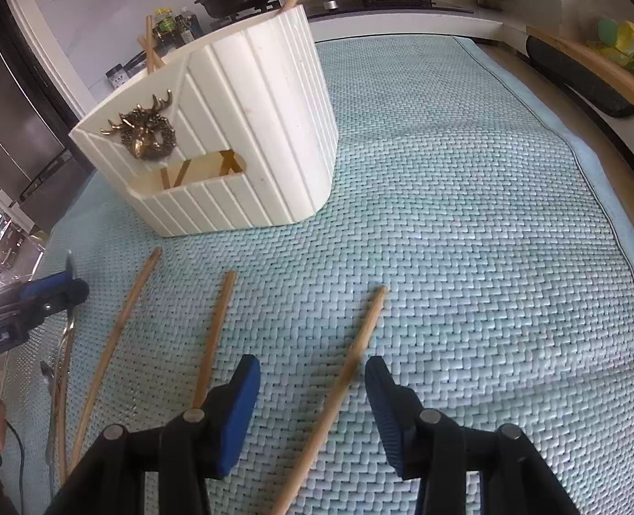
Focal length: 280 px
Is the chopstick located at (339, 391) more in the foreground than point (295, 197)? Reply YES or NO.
YES.

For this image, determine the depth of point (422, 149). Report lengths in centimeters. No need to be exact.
21 centimeters.

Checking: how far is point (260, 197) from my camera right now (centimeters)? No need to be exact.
17 centimeters.

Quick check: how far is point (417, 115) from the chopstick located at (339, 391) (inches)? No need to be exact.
10 inches.

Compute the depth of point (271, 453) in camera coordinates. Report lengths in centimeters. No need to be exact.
11 centimeters.

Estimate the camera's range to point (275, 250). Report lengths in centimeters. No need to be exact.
18 centimeters.

